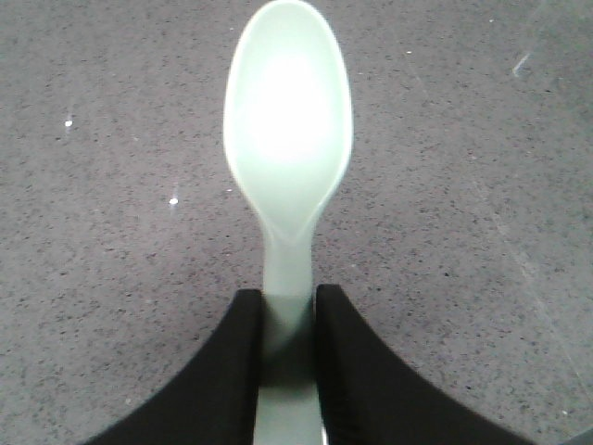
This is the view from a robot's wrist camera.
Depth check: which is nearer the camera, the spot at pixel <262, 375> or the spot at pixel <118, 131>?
spot at pixel <262, 375>
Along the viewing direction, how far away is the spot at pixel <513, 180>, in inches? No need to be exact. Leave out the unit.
16
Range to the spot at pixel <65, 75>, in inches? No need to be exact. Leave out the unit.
16
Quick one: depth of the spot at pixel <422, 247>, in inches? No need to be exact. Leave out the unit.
15
